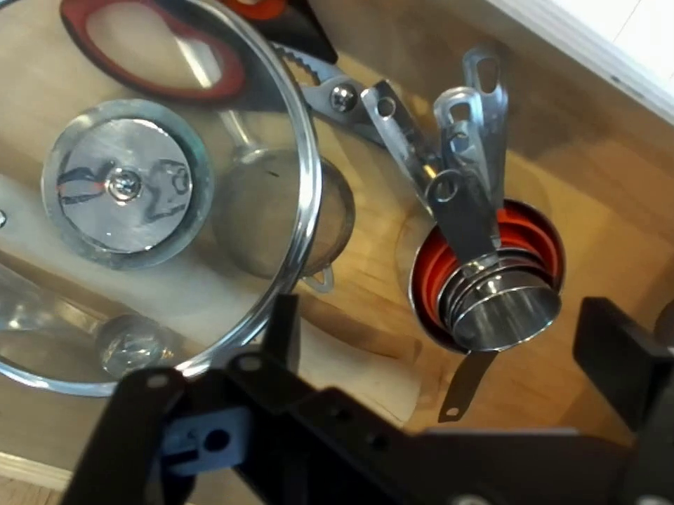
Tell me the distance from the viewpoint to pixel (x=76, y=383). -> Pixel (x=76, y=383) sits about 21.0 cm away.
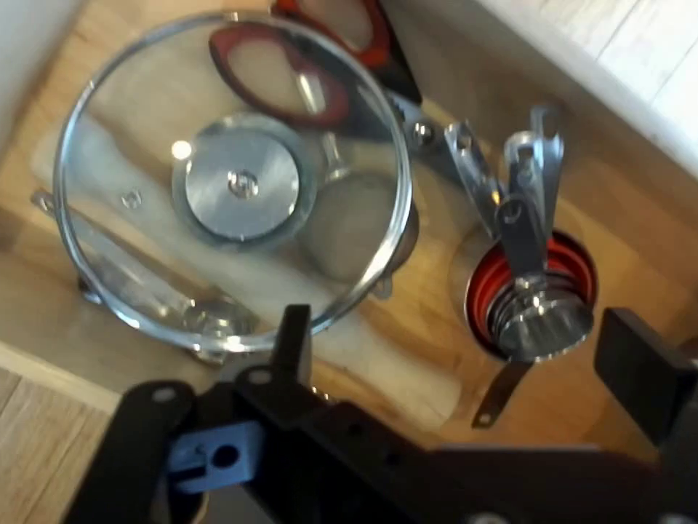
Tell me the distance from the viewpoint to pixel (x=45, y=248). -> Pixel (x=45, y=248) sits about 31.8 cm away.
